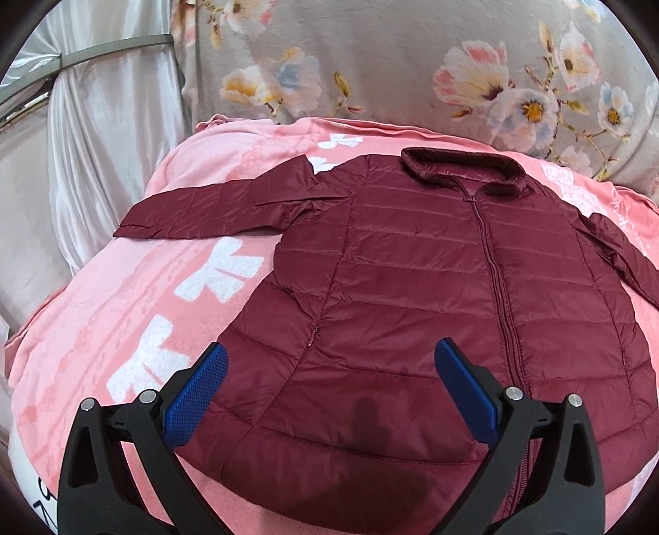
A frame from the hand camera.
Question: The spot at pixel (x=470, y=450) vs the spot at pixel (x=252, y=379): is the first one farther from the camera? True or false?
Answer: false

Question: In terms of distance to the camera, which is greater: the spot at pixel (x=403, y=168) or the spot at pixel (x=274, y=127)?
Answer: the spot at pixel (x=274, y=127)

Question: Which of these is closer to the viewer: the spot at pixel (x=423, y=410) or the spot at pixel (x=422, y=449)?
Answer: the spot at pixel (x=422, y=449)

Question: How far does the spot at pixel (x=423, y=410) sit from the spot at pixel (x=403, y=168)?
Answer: ~40.3 centimeters

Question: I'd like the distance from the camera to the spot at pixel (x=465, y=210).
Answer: ~32.8 centimeters

